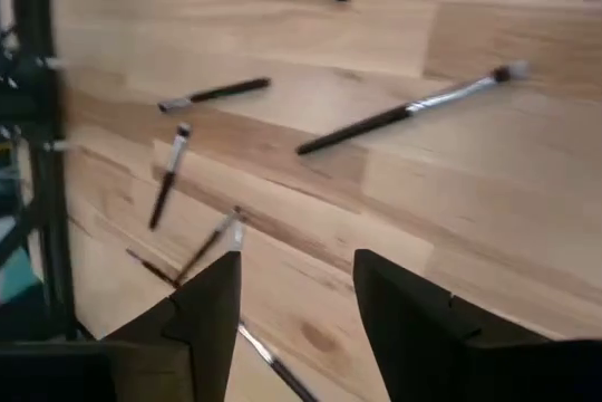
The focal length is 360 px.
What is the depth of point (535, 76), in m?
0.164
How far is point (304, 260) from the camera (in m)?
0.273
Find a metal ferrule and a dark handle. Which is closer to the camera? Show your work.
Metal ferrule: at (464, 89), depth ≈ 18.3 cm
Dark handle: at (394, 115), depth ≈ 20.4 cm
Comparison: 18.3 < 20.4
Closer to the camera: metal ferrule
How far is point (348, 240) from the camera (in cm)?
24.5
